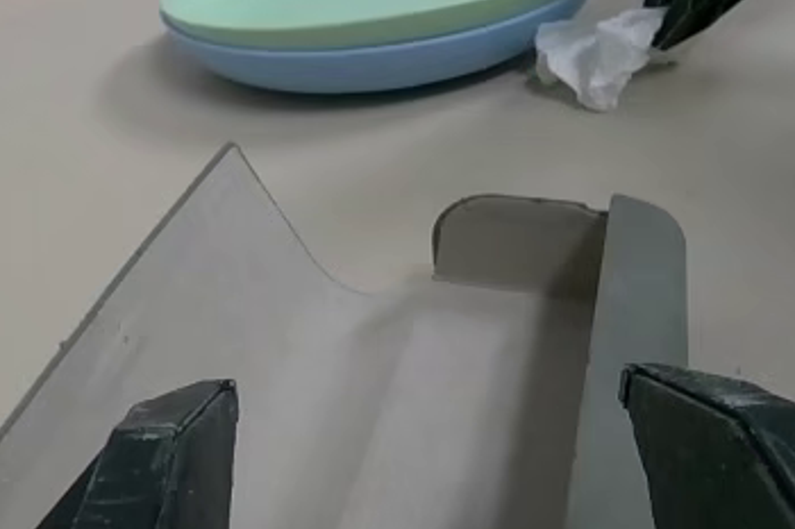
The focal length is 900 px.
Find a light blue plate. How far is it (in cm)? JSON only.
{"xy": [434, 60], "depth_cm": 33.2}
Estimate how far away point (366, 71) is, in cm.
33.4
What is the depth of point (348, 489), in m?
0.182
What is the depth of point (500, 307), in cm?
22.3
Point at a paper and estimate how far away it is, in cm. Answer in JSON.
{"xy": [596, 60], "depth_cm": 31.0}
